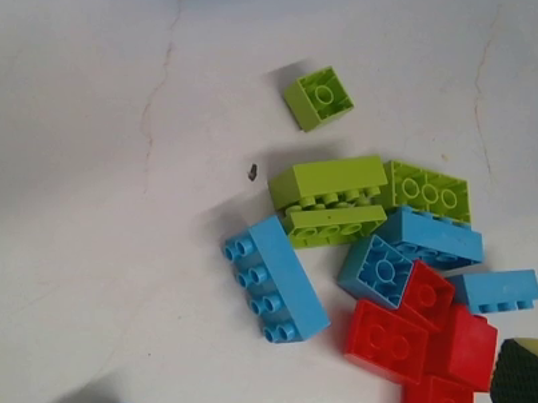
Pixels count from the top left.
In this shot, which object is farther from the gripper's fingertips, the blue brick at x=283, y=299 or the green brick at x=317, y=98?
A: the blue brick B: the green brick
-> B
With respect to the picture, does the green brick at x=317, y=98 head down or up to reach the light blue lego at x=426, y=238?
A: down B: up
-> A
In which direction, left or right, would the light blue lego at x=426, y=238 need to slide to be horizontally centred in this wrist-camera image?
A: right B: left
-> B
